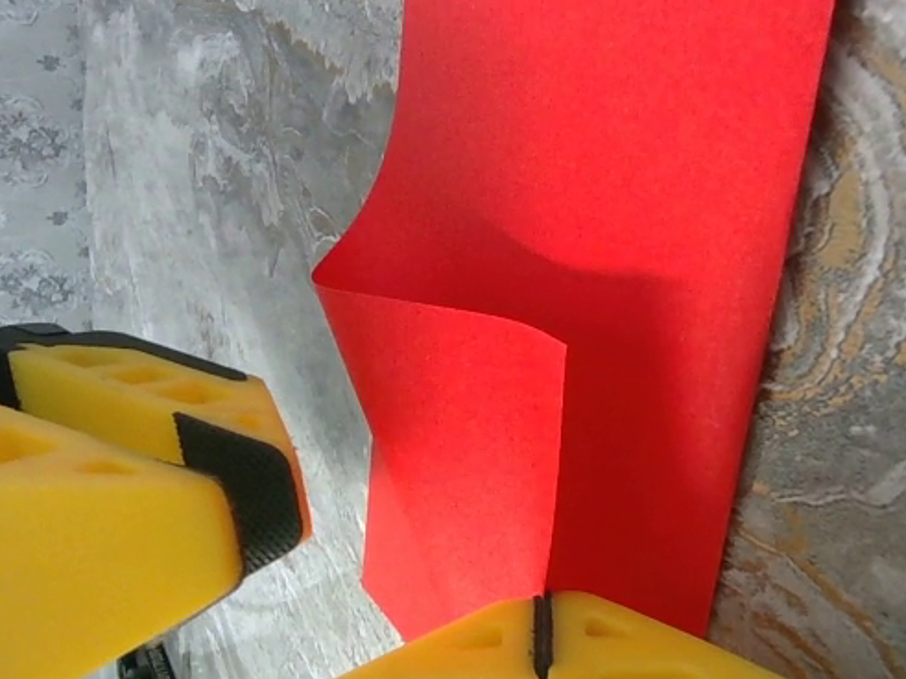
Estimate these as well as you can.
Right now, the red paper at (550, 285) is two inches from the gripper tips.
